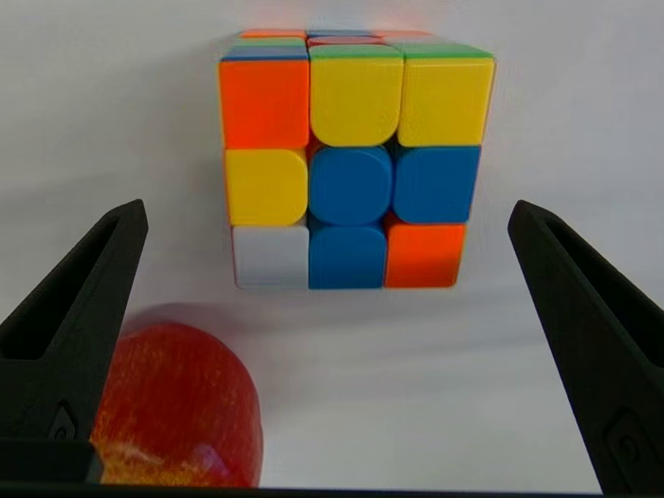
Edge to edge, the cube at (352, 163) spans 2.4 centimetres.
